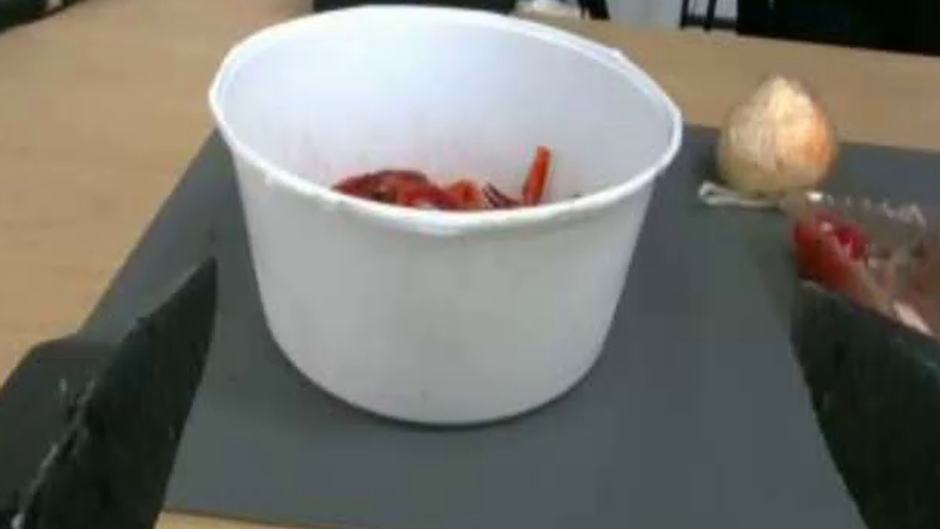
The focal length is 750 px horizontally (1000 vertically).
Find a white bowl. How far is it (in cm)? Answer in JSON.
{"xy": [422, 315], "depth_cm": 30.3}
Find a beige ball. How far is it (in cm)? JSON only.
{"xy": [779, 141], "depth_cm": 50.9}
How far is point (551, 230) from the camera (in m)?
0.291
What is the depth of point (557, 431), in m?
0.347
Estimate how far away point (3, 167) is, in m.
0.497
